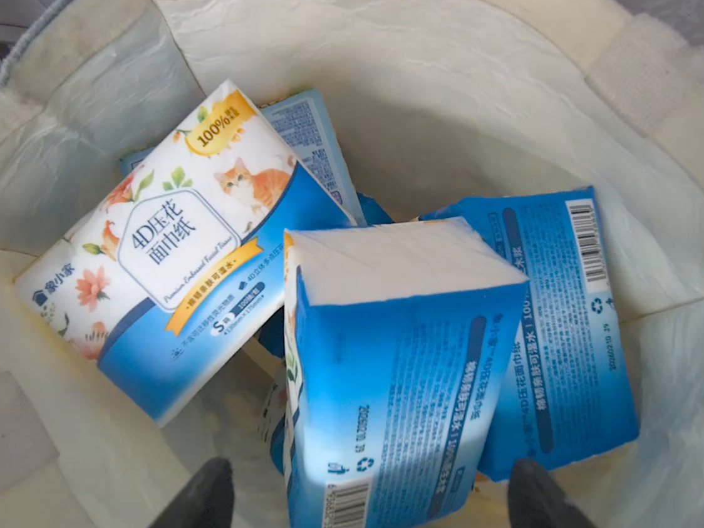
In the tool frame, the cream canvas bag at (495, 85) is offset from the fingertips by 0.070 meters right, 0.052 meters up and 0.186 meters forward.
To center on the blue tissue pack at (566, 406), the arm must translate right.
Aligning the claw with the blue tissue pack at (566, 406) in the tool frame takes 0.099 meters right and 0.078 meters down.
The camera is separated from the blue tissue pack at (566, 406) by 0.211 meters.
